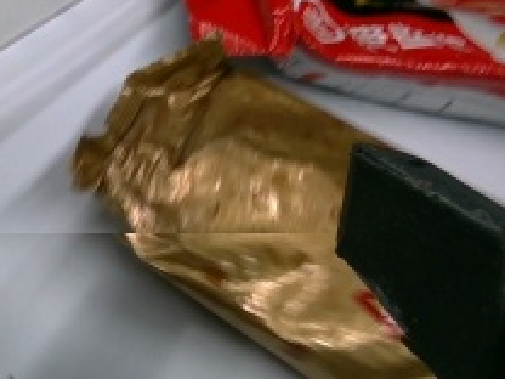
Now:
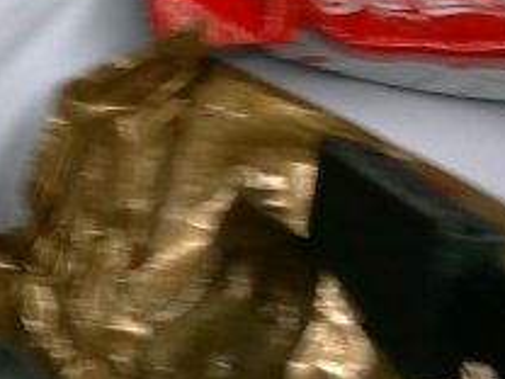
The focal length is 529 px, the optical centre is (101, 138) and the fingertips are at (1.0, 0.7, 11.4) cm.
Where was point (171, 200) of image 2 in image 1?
[198, 139]
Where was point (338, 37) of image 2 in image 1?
[327, 56]
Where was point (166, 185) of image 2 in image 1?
[195, 132]
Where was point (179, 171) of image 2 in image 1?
[204, 126]
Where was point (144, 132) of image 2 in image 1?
[183, 103]
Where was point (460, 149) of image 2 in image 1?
[443, 151]
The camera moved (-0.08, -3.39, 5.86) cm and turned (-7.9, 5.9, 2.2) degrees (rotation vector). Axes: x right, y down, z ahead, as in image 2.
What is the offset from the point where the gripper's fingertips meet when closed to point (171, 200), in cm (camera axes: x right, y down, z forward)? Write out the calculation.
In image 1: (198, 139)
Lens distortion: small
With the camera's turn undone = (198, 139) rotated by (7.9, -5.9, -2.2) degrees = (142, 63)
Shift in y = 63 - 200 = -137 px
Pixels from centre = 63 - 138 = -75 px
Depth = (focal length * move down - pixels from centre * move ahead) / shift = (529 * (-3.39) - (-75) * 5.86) / (-137) = (-1793.31 - (-439.5)) / (-137) = -1353.81 / (-137) = 9.9 cm
Right of the camera = (x - centre x) * depth / focal length = (171 - 101) * 9.9 / 529 = 1.3 cm
Down from the camera = (y - centre y) * depth / focal length = (200 - 138) * 9.9 / 529 = 1.2 cm
Offset = (right, down, depth) - fingertips = (1.3, 1.2, 9.9) - (1.0, 0.7, 11.4) = (0.3, 0.5, -1.5) cm
Would the fingertips close on that exact spot? yes
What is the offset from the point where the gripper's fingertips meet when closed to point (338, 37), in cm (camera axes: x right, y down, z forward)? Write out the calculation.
In image 1: (327, 56)
Lens distortion: small
With the camera's turn undone = (327, 56) rotated by (7.9, -5.9, -2.2) degrees = (266, -24)
Shift in x = 266 - 338 = -72 px
Pixels from centre = 266 - 101 = 165 px
Depth = (focal length * move right - pixels from centre * move ahead) / shift = (529 * (-0.08) - 165 * 5.86) / (-72) = (-42.32 - 966.9) / (-72) = -1009.22 / (-72) = 14.0 cm
Right of the camera = (x - centre x) * depth / focal length = (338 - 101) * 14.0 / 529 = 6.3 cm
Down from the camera = (y - centre y) * depth / focal length = (37 - 138) * 14.0 / 529 = -2.7 cm
Offset = (right, down, depth) - fingertips = (6.3, -2.7, 14.0) - (1.0, 0.7, 11.4) = (5.3, -3.4, 2.6) cm
Would the fingertips close on that exact spot? no
